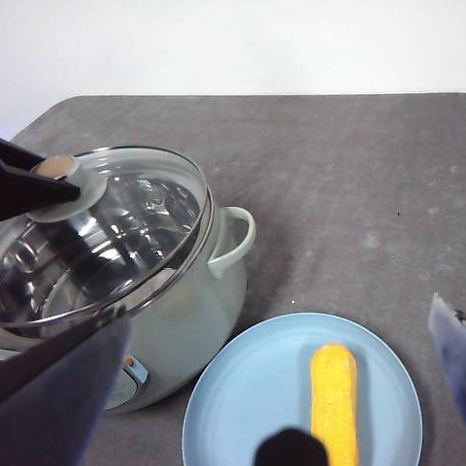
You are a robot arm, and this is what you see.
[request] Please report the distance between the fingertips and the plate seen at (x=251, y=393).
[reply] 11.9 inches
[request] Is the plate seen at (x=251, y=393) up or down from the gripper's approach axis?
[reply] down
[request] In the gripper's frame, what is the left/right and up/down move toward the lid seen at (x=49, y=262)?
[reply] left by 9.9 inches / down by 5.1 inches
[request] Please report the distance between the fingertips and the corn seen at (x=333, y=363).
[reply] 10.2 inches
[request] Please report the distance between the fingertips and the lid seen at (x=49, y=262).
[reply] 16.7 inches
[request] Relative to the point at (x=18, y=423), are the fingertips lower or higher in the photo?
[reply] higher
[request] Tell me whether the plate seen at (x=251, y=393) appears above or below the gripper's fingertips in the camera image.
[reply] below
